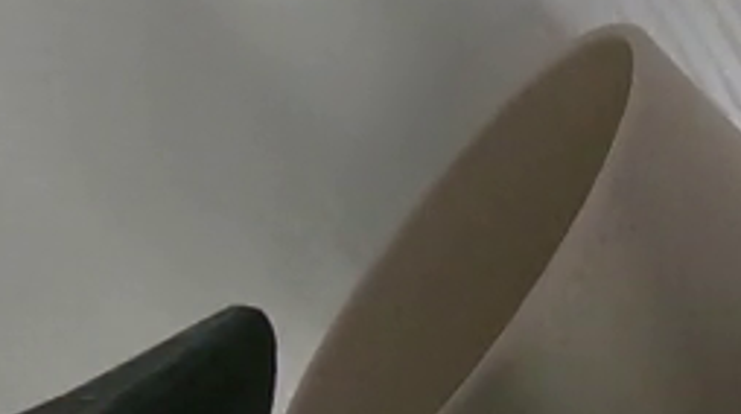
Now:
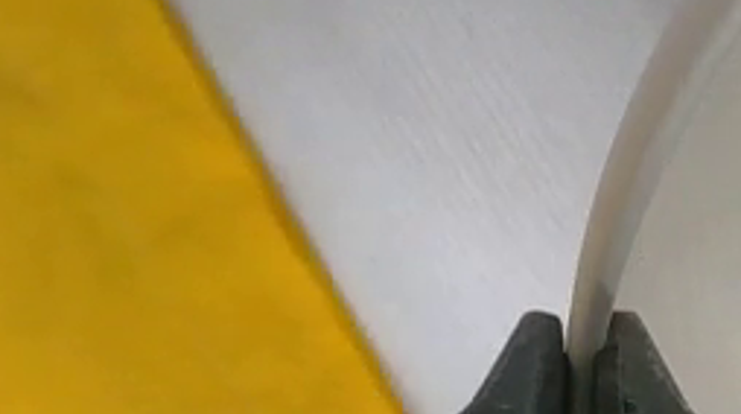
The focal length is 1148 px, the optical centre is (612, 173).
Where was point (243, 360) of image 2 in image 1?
out of view
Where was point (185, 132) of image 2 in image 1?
out of view
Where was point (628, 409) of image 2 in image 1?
on the gripper
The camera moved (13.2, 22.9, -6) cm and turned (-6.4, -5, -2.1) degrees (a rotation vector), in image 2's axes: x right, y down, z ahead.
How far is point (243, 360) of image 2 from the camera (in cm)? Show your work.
In image 1: out of view, so can't triangulate
Estimated depth ≈ 34.8 cm
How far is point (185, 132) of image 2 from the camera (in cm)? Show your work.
In image 1: out of view, so can't triangulate
Estimated depth ≈ 32.9 cm
